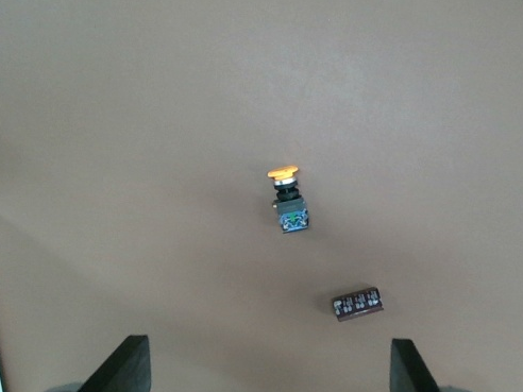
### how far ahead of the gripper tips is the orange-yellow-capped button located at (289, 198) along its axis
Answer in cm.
about 36.0 cm

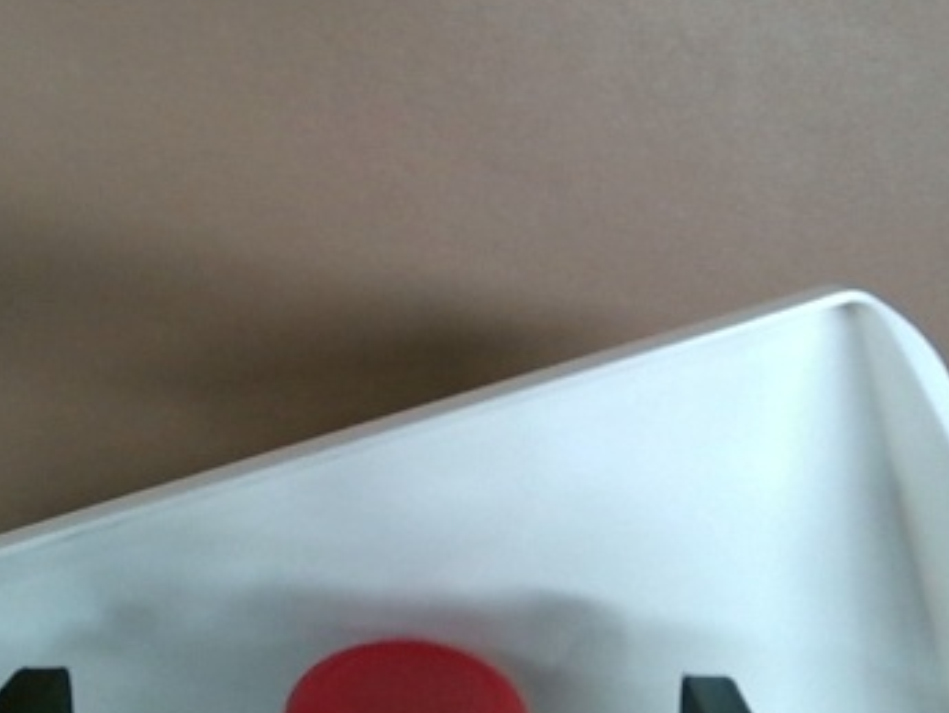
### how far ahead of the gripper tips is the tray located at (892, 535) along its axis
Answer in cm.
about 2.4 cm

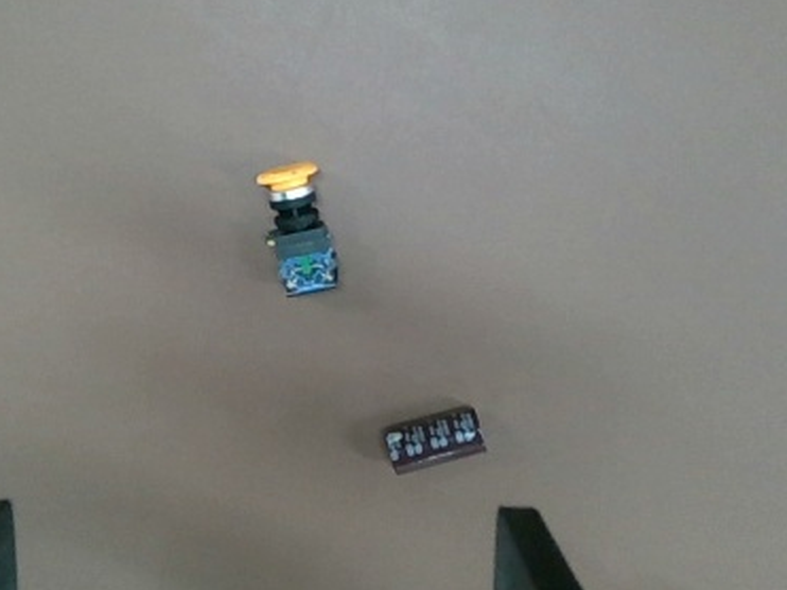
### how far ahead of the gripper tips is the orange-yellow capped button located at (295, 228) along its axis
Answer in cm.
about 36.1 cm

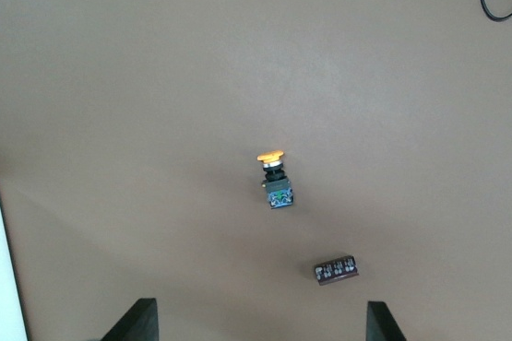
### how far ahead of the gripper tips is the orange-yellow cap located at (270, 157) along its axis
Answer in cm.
about 35.3 cm

